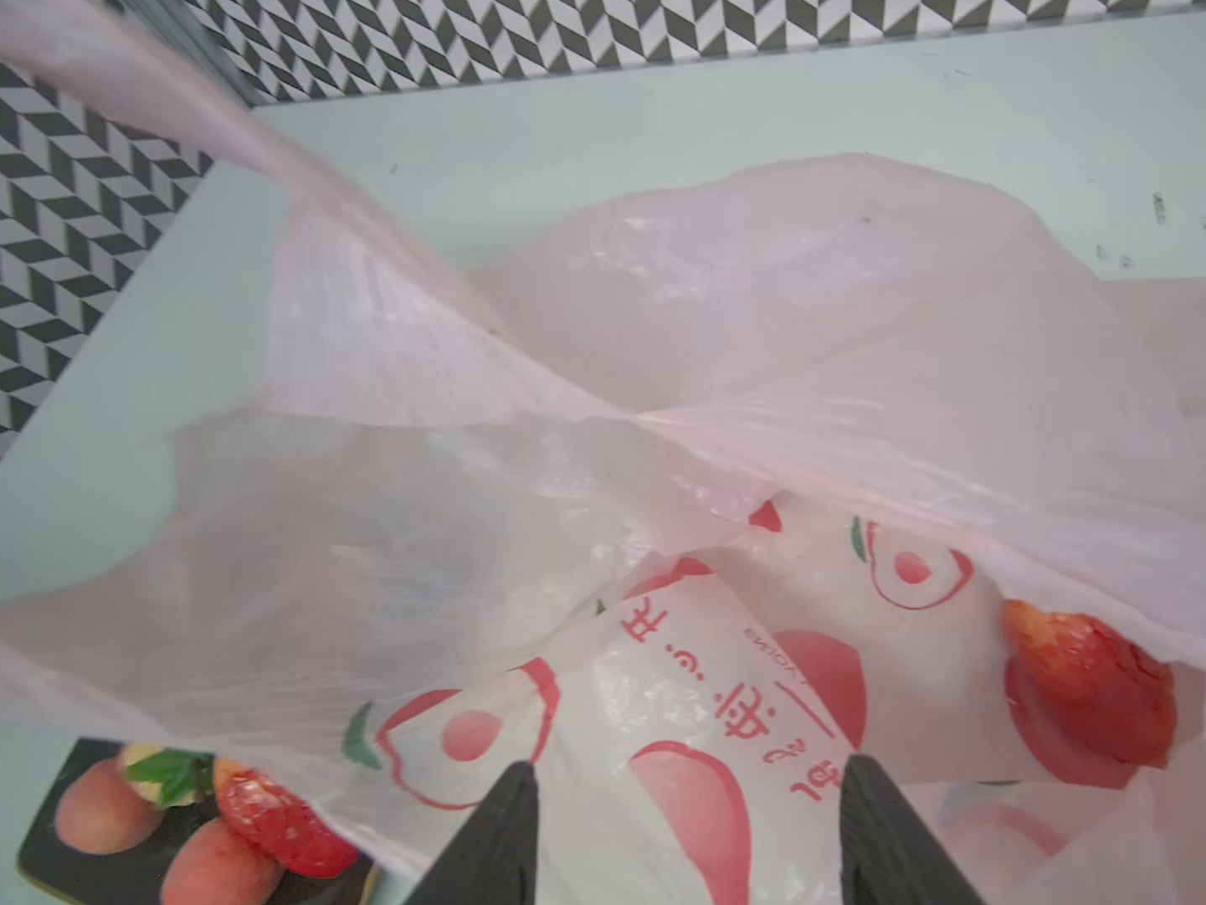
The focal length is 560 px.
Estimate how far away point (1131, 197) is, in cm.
30.4
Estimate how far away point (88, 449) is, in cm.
44.2
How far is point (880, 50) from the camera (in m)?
0.402
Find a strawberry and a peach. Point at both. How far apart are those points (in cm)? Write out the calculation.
Strawberry: at (268, 815), depth ≈ 23.6 cm
Peach: at (106, 819), depth ≈ 26.0 cm
Gap in the image plane ≈ 9.3 cm
Depth gap = 26.0 − 23.6 = 2.4 cm
Straight-line distance = √(gap in the image plane² + depth gap²) = √(9.3² + 2.4²) = 9.6 cm
